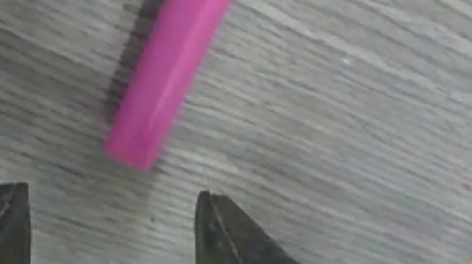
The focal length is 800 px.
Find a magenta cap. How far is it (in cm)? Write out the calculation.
Pixel: (194, 9)
Edge pixels: (144, 54), (193, 77)
Apparent size = √((193 − 144)² + (77 − 54)²) = 54 px
Real size ≈ 1.1 cm
Distance from the camera = focal length × real size ÷ apparent size = 800 × 1.1 ÷ 54 = 16.3 cm
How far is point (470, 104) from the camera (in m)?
0.20
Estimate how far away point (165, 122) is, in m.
0.16
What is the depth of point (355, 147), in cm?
19.3
